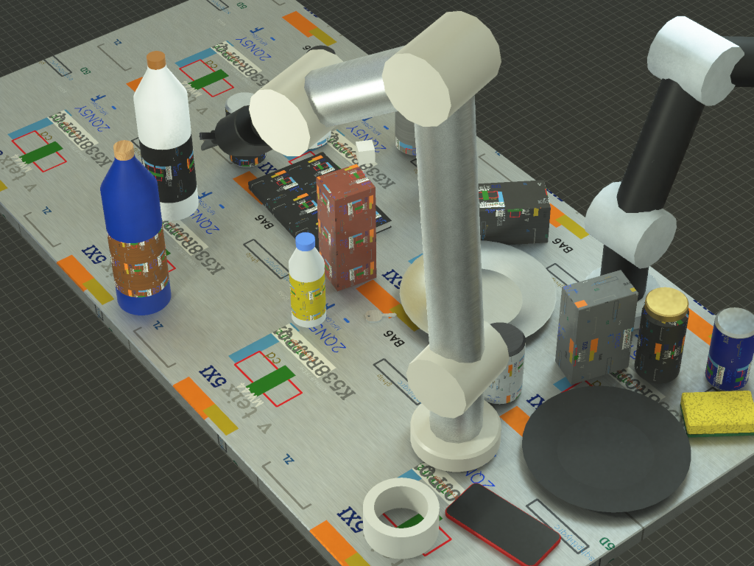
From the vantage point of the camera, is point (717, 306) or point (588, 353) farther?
point (717, 306)

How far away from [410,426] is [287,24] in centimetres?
112.0

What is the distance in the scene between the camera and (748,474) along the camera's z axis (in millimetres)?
3444

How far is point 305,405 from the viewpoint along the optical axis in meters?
2.554

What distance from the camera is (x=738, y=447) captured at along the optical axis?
8.153 ft

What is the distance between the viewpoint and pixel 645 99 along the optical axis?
14.404 ft

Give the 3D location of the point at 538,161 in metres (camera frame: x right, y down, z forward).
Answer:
(0.405, -0.304, 4.202)

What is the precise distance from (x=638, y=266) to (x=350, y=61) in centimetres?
65.7

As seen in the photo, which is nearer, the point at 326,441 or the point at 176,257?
the point at 326,441

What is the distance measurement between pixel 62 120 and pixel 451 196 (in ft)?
3.828

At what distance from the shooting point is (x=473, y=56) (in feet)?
6.689

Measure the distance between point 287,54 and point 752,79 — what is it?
1.061m

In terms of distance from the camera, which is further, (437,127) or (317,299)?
(317,299)

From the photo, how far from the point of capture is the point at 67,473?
3.461 meters

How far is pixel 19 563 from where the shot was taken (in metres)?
3.292

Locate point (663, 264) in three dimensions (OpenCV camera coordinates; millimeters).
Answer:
(671, -42, 3917)

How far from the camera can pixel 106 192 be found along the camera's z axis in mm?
2553

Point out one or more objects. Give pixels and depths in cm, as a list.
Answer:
- phone [503,525]: 237.0 cm
